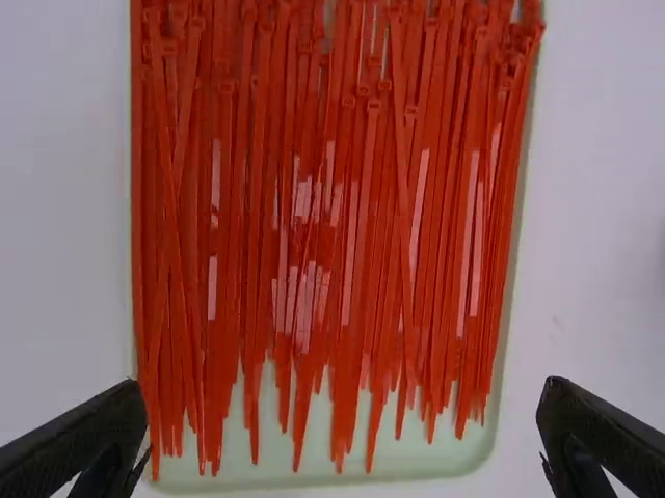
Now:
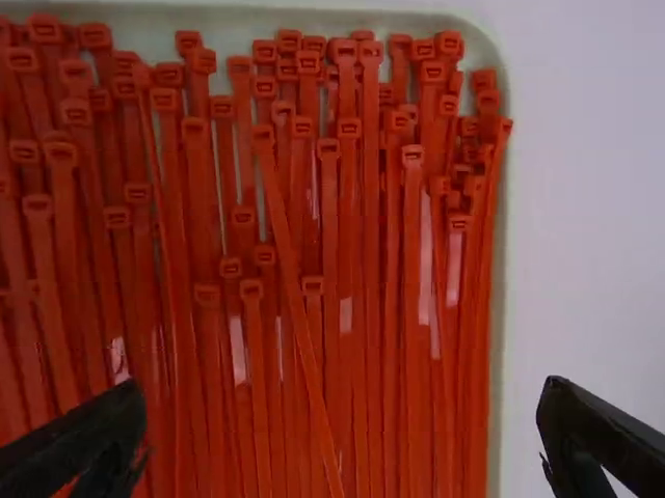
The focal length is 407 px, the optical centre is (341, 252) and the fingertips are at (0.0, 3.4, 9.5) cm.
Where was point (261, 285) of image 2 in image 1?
[380, 103]
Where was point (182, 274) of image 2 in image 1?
[336, 88]
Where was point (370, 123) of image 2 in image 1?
[458, 12]
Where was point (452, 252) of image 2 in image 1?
[499, 104]
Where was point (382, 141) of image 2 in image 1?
[464, 22]
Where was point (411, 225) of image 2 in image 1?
[476, 80]
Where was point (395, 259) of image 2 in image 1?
[463, 103]
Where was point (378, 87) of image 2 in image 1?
out of view
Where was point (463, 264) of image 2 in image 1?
[505, 115]
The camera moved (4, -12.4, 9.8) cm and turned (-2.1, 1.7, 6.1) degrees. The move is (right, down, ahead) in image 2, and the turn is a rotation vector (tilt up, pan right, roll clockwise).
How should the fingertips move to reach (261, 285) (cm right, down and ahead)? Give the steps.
In image 1: (380, 103)
Lens distortion: small
Corrected for the turn = (380, 103) rotated by (2.1, -1.7, -6.1) degrees = (351, 83)
Disparity in y = 83 - 285 = -202 px
Pixels from centre = 83 - 252 = -169 px
Depth = (focal length · move down - pixels from centre · move ahead) / disparity = (407 · (-12.4) - (-169) · 9.8) / (-202) = (-5046.8 - (-1656.2)) / (-202) = -3390.6 / (-202) = 16.8 cm
Right of the camera = (x - centre x) · depth / focal length = (261 - 341) · 16.8 / 407 = -3.3 cm
Down from the camera = (y - centre y) · depth / focal length = (285 - 252) · 16.8 / 407 = 1.4 cm
Offset = (right, down, depth) - fingertips = (-3.3, 1.4, 16.8) - (0.0, 3.4, 9.5) = (-3.3, -2.0, 7.3) cm
Between the fingers? no
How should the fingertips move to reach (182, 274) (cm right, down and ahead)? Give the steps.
In image 1: (336, 88)
Lens distortion: small
Corrected for the turn = (336, 88) rotated by (2.1, -1.7, -6.1) degrees = (305, 72)
Disparity in y = 72 - 274 = -202 px
Pixels from centre = 72 - 252 = -180 px
Depth = (focal length · move down - pixels from centre · move ahead) / disparity = (407 · (-12.4) - (-180) · 9.8) / (-202) = (-5046.8 - (-1764)) / (-202) = -3282.8 / (-202) = 16.3 cm
Right of the camera = (x - centre x) · depth / focal length = (182 - 341) · 16.3 / 407 = -6.4 cm
Down from the camera = (y - centre y) · depth / focal length = (274 - 252) · 16.3 / 407 = 0.9 cm
Offset = (right, down, depth) - fingertips = (-6.4, 0.9, 16.3) - (0.0, 3.4, 9.5) = (-6.4, -2.5, 6.8) cm
Between the fingers? no
